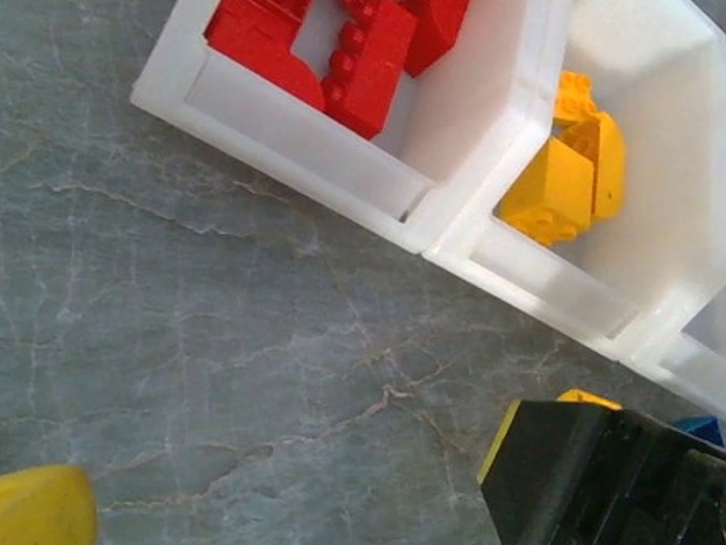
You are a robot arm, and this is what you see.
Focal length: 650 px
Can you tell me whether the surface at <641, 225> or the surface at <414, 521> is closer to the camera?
surface at <414, 521>

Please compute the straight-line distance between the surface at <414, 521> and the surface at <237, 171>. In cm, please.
15.6

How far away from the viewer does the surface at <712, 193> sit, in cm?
28.5

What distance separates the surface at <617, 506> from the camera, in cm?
19.1

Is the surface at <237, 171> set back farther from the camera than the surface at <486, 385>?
nope

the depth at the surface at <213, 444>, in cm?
22.6

